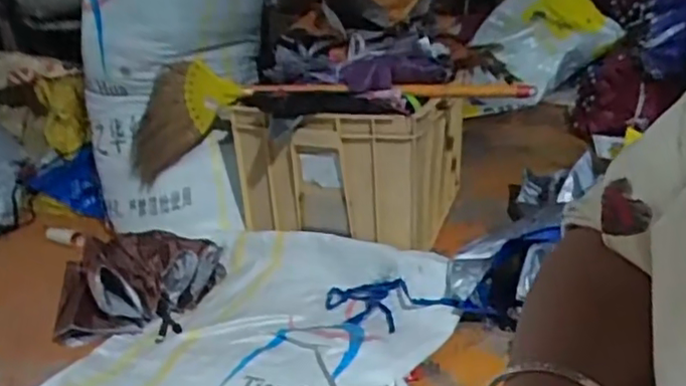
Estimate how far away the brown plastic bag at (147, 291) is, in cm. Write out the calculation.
Edge pixels: (61, 291), (224, 276)
True size: about 33.6 cm
Apparent size = sqrt((224 - 61)^2 + (291 - 276)^2) = 164 px
Focal length: about 640 px
Distance = focal length * true size / apparent size = 640 * 33.6 / 164 = 131.1 cm
